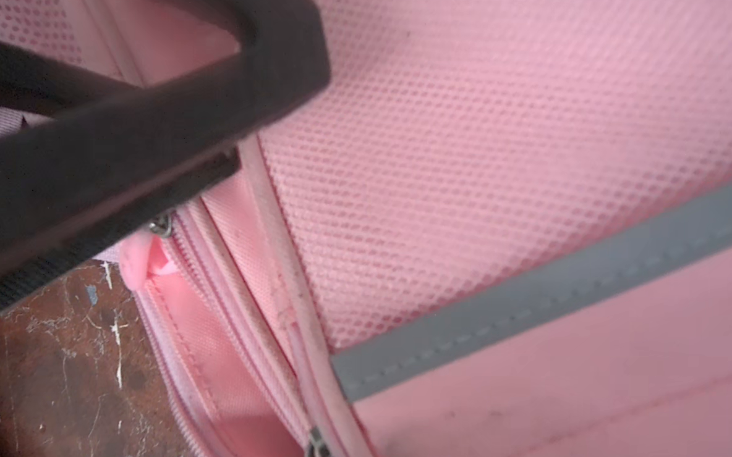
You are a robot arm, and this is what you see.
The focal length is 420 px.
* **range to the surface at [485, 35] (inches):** 3.5
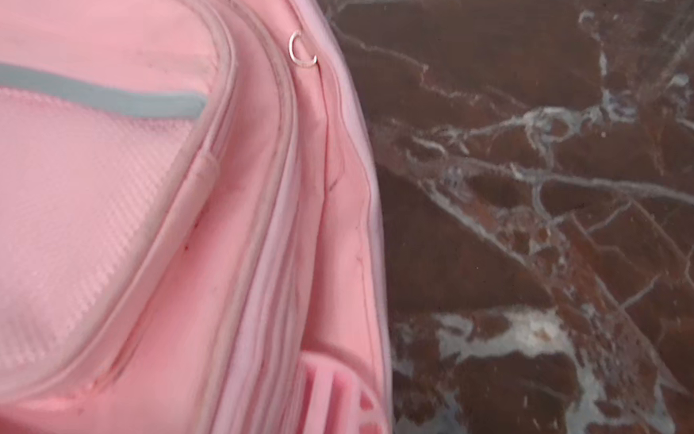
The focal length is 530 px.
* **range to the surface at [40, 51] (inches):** 6.8
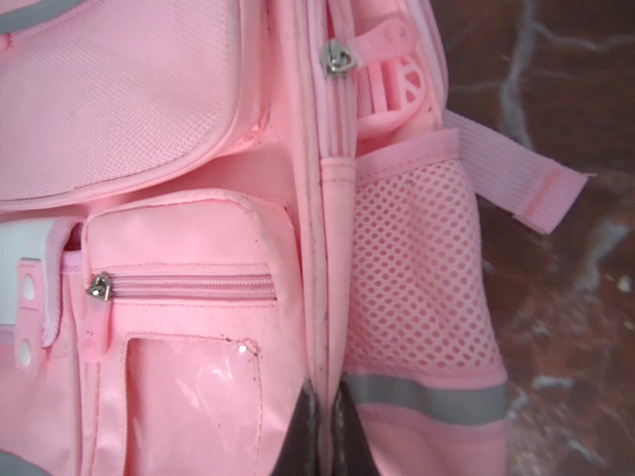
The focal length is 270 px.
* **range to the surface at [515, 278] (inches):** 4.8
